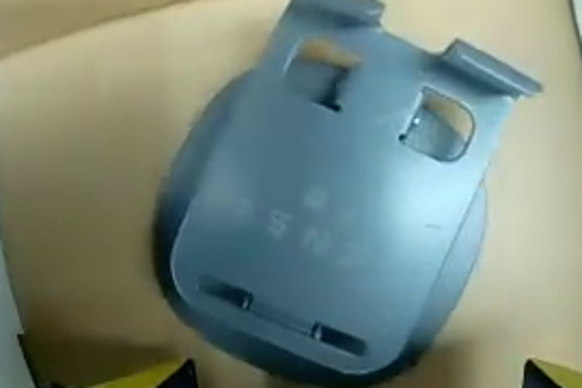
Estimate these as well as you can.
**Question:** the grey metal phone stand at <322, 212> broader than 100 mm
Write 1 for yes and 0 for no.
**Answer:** 0

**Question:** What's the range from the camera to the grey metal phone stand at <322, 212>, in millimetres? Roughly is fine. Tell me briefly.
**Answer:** Roughly 102 mm from the viewpoint.

